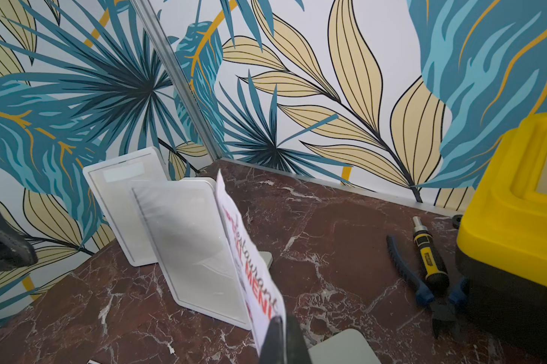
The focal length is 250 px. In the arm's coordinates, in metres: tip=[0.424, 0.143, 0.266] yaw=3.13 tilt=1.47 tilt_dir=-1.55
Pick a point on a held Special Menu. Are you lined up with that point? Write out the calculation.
Held Special Menu: pixel (251, 274)
Spot straight below the gripper: (283, 329)
Gap right in the picture ≈ -0.011 m
Gap up in the picture ≈ 0.018 m
Picture right, in the arm's axes = (cos(yaw), sin(yaw)) = (cos(3.13), sin(3.13)) = (-1.000, 0.012)
Picture up, in the arm's axes = (-sin(yaw), cos(yaw)) = (-0.012, -1.000)
Move = gap right × picture right + gap up × picture up = -0.011 × (-1.000, 0.012) + 0.018 × (-0.012, -1.000) = (0.011, -0.018) m
New position = tip + move = (0.424, 0.143) + (0.011, -0.018) = (0.435, 0.125) m
Distance to move = √(0.011² + (-0.018)²) = 0.021 m
Lined up (within 0.02 m)? 0.021 ≥ 0.02, so no
